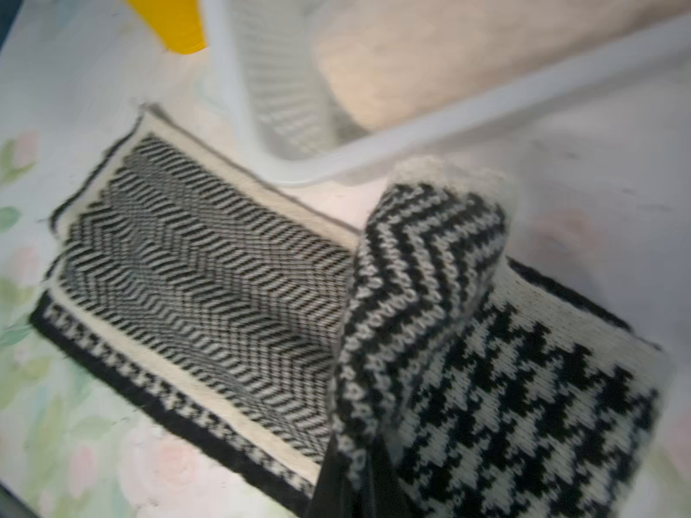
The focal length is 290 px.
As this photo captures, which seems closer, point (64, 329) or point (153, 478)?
point (153, 478)

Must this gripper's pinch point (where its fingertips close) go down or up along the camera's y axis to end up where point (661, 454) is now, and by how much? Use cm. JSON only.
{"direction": "down", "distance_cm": 6.8}

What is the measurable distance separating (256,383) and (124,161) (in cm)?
26.1

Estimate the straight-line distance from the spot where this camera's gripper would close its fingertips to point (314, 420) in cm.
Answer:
15.8

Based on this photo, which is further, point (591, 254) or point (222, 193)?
point (222, 193)

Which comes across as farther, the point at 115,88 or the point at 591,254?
the point at 115,88

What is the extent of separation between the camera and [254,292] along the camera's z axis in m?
0.259

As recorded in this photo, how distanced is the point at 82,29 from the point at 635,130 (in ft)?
1.893

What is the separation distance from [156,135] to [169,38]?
9.2 cm

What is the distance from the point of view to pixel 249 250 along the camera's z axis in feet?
0.875

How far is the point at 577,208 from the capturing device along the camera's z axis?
219 mm

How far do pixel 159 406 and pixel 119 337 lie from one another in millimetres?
75

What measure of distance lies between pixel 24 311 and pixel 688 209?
604mm

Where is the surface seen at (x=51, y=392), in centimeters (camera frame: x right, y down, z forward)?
(-29.6, 12.5, 29.1)

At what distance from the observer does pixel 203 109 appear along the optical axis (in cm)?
30.3

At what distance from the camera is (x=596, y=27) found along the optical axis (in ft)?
0.749

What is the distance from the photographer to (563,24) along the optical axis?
0.233 meters

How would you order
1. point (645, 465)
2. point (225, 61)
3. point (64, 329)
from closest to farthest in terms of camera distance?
point (225, 61) < point (645, 465) < point (64, 329)

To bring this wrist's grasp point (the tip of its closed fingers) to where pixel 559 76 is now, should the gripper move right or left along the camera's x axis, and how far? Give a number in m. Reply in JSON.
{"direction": "right", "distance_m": 0.097}

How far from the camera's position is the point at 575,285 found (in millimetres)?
212

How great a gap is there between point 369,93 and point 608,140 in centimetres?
19.0

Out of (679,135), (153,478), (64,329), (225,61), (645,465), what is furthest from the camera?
(64,329)

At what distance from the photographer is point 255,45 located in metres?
0.189

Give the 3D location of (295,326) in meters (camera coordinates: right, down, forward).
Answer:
(-0.043, 0.055, 0.247)

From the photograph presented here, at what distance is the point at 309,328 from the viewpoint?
0.245 metres

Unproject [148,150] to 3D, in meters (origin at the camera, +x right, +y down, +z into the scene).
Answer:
(-0.207, -0.106, 0.309)

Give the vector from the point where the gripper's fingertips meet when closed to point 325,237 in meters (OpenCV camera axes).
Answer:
(-0.018, -0.070, 0.160)
